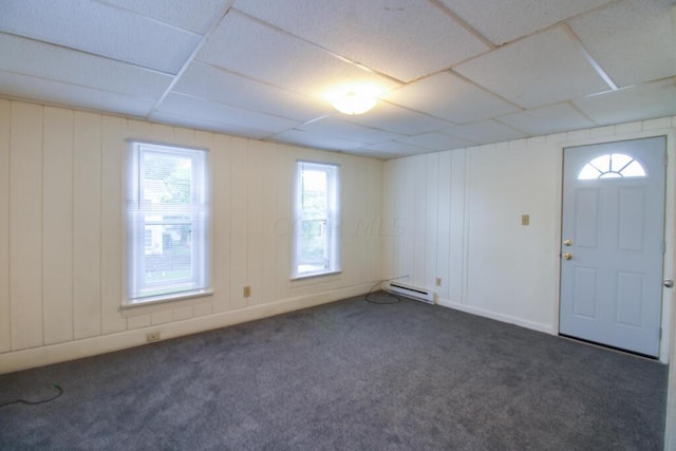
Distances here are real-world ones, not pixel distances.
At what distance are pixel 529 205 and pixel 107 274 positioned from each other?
4.56 metres

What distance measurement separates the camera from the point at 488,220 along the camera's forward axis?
4031 mm

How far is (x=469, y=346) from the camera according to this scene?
10.3 ft

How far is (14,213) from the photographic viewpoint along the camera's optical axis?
8.30 ft

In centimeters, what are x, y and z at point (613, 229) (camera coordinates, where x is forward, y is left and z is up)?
(312, -275, -4)

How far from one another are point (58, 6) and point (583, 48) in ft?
8.37

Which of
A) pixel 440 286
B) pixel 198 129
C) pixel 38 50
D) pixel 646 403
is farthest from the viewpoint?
pixel 440 286

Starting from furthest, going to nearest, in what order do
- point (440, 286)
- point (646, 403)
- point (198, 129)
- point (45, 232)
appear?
1. point (440, 286)
2. point (198, 129)
3. point (45, 232)
4. point (646, 403)

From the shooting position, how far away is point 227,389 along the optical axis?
236 cm

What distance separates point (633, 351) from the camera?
9.84 feet

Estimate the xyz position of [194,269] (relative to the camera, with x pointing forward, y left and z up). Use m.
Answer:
(3.49, 1.60, -0.50)

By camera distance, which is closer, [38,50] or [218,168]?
[38,50]

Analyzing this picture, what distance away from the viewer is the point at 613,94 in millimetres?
2283

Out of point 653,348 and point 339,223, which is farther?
point 339,223

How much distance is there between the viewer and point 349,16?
1410 mm

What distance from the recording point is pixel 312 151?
14.4ft

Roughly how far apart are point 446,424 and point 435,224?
2.99 meters

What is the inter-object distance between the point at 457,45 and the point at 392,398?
2.31 m

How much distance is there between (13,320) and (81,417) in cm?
123

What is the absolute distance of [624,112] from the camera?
105 inches

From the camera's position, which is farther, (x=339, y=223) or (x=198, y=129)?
(x=339, y=223)

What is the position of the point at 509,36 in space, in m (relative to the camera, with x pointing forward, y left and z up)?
(1.56, -0.86, 0.95)

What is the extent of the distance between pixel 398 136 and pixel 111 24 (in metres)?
2.79
